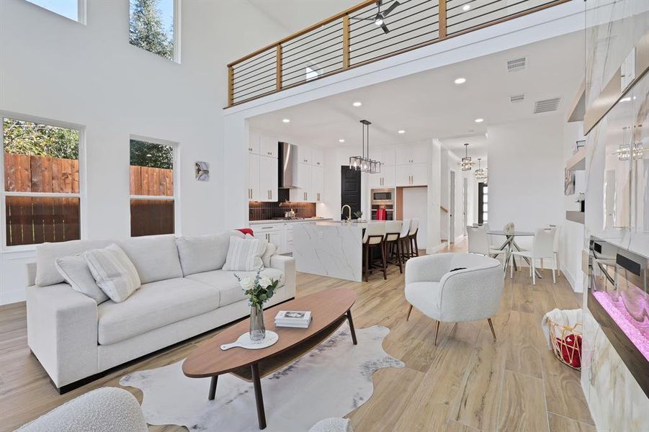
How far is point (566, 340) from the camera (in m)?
2.330
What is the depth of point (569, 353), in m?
2.287
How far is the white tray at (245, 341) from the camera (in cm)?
182.5
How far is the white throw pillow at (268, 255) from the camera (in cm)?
376.4
